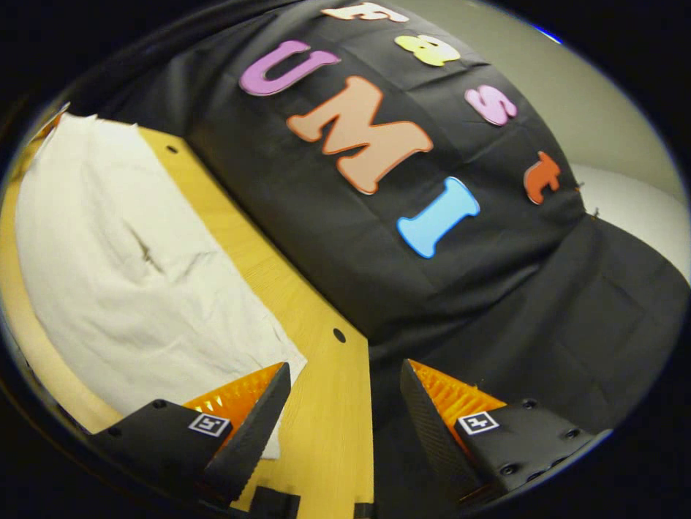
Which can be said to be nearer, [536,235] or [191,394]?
[191,394]

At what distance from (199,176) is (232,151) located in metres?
0.144

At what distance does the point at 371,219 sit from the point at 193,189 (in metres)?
0.530

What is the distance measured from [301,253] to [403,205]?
35.7 centimetres

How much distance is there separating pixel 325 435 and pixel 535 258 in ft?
3.332

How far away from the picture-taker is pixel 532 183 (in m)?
0.656

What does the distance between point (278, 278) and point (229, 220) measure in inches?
9.16

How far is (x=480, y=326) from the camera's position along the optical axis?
0.786 metres

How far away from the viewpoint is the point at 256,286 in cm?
49.1

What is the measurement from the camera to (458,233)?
71.3 centimetres

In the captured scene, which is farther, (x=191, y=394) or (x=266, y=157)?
(x=266, y=157)

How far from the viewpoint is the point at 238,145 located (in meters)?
0.623

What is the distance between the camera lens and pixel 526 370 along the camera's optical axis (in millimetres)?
545

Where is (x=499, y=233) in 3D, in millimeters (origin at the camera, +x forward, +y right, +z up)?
(717, 559, 112)

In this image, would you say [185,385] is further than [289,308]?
No

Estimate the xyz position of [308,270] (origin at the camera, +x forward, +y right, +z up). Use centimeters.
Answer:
(75.1, -11.9, -4.0)

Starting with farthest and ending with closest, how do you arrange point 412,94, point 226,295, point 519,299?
point 519,299 > point 412,94 > point 226,295

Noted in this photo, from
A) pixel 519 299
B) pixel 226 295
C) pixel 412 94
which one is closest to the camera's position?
pixel 226 295

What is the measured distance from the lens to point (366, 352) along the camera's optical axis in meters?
0.735

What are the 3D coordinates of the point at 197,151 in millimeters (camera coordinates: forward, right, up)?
(646, -540, 450)

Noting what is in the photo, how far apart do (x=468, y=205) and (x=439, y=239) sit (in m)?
0.168

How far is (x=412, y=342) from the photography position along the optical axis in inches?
32.34

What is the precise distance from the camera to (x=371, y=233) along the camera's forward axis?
702mm
